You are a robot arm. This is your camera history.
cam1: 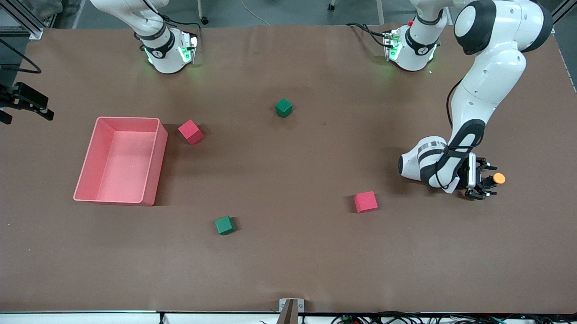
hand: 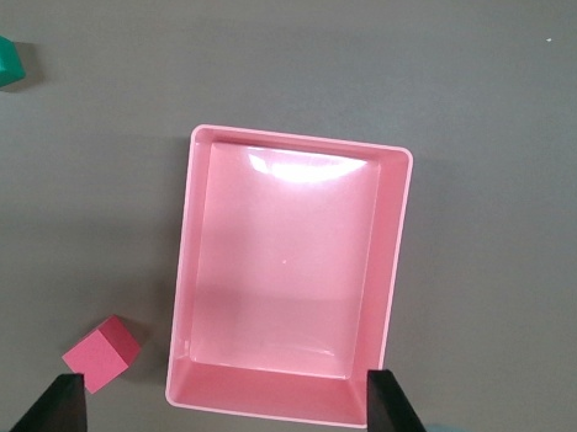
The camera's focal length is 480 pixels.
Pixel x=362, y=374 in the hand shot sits 598mm from the camera.
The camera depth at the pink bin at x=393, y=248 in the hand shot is 538mm.
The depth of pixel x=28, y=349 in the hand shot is 629mm.
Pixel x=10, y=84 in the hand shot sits 587mm from the camera.
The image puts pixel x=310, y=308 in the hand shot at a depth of 634mm.
